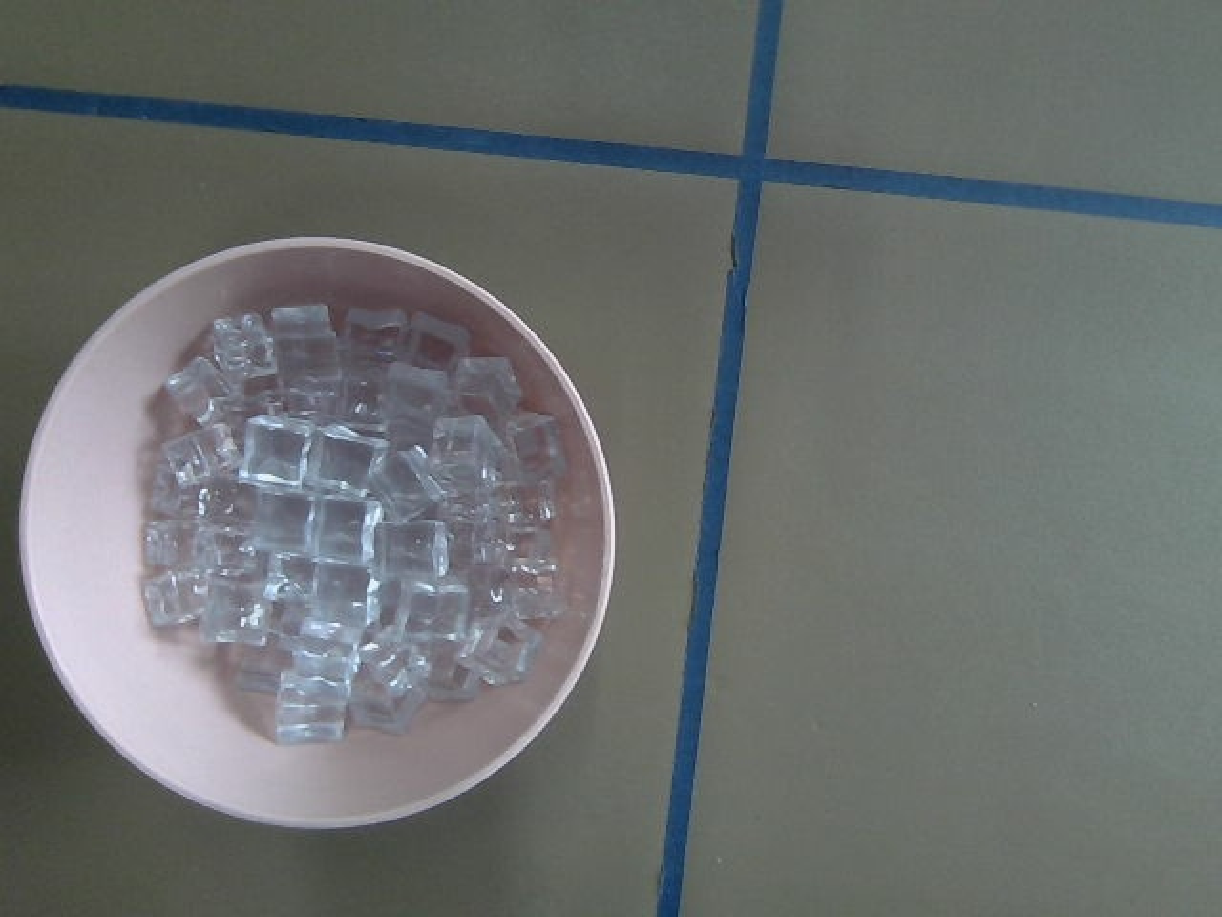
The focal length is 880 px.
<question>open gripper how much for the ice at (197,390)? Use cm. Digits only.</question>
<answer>2.0</answer>
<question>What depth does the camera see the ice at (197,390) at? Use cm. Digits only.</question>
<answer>34.0</answer>
